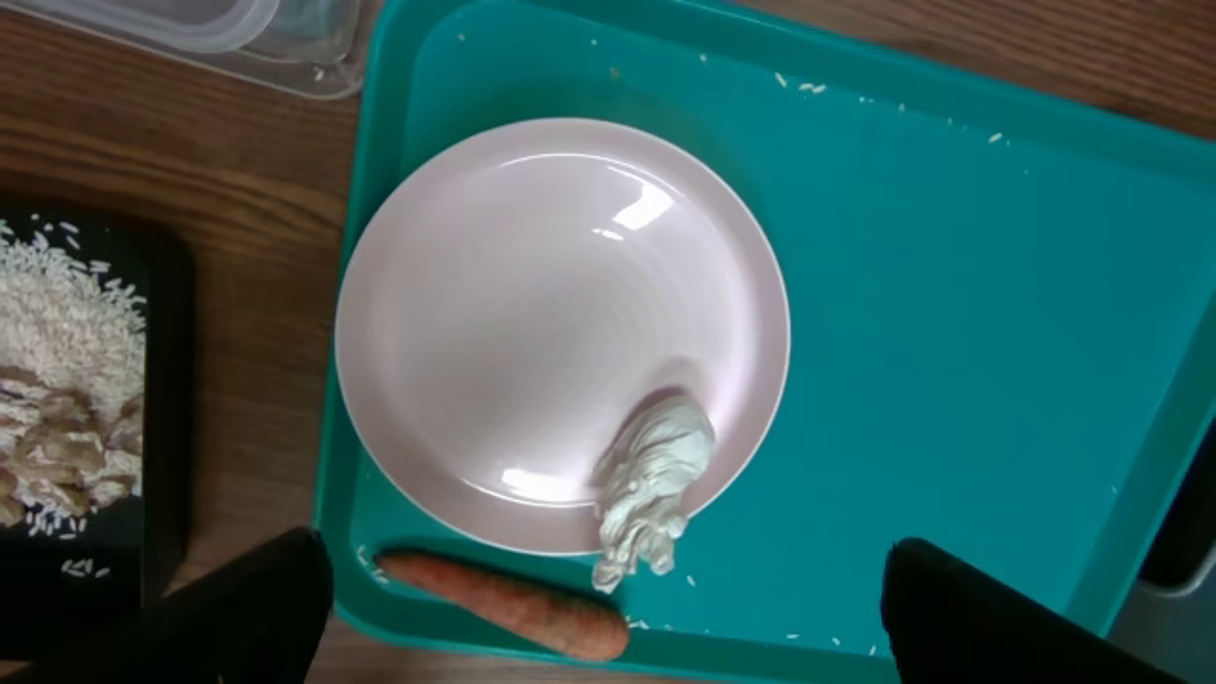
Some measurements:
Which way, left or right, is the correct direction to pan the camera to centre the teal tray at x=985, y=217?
right
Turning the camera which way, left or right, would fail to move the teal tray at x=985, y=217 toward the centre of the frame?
left
